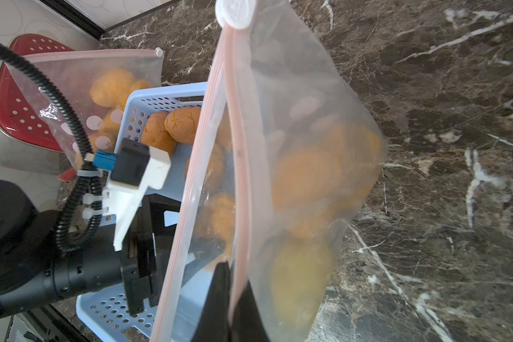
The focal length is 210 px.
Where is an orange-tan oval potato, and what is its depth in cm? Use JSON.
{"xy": [183, 118], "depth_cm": 32.3}
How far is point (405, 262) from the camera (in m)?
0.214
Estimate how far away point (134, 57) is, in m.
0.405
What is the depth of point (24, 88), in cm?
29.8
